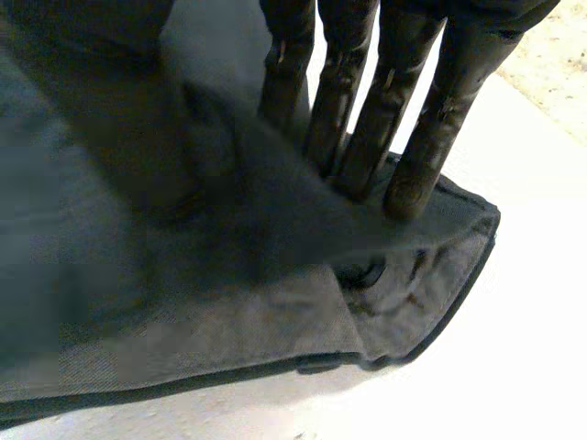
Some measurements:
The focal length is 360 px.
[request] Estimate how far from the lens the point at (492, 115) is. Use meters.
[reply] Its depth is about 0.429 m.
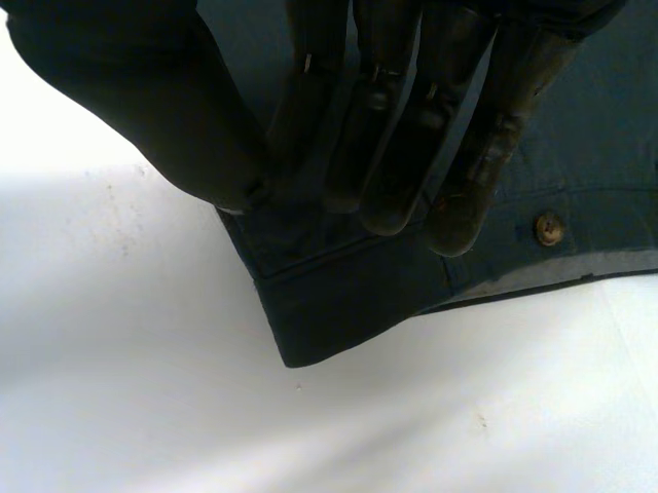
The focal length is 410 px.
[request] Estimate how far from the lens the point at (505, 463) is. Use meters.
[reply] Its depth is about 0.225 m.
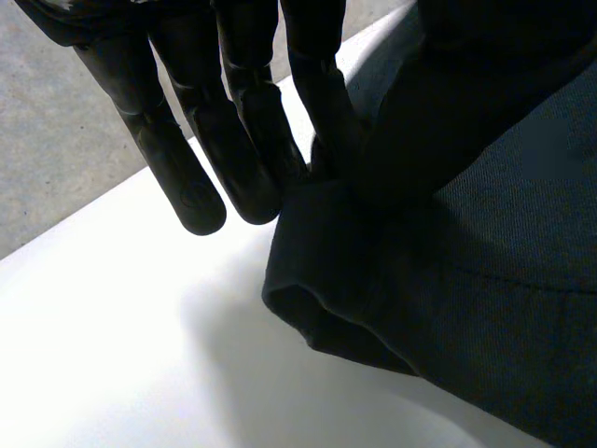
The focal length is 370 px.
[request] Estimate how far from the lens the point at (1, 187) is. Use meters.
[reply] Its depth is about 0.454 m.
